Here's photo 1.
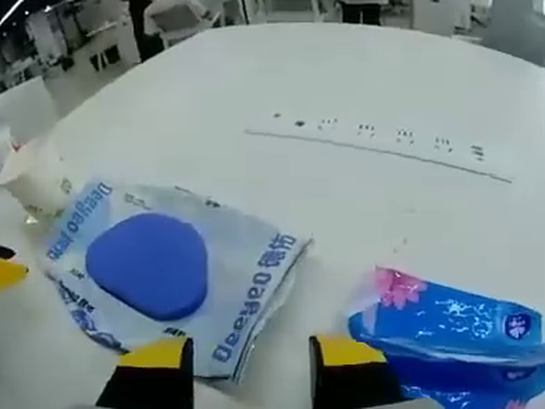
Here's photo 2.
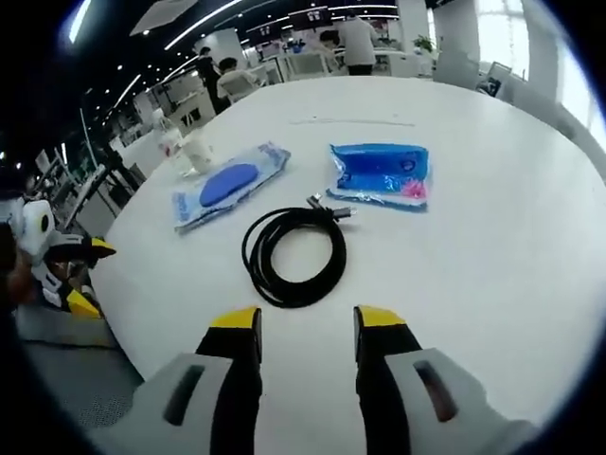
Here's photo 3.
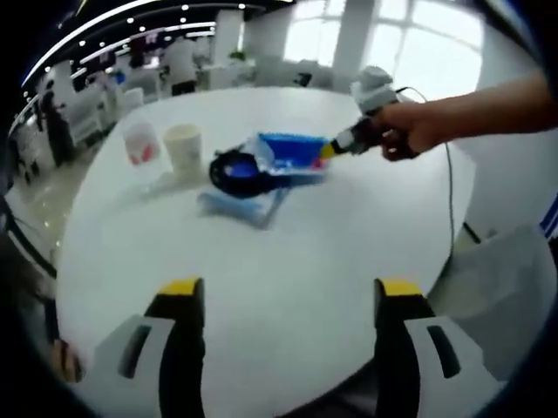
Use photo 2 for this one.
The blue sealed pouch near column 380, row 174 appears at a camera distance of twenty-four centimetres.
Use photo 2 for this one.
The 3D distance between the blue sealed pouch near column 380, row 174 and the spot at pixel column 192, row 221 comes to twenty-eight centimetres.
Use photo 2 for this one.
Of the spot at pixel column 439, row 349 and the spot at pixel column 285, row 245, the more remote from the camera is the spot at pixel column 285, row 245.
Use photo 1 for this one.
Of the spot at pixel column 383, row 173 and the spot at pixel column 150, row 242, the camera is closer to the spot at pixel column 150, row 242.
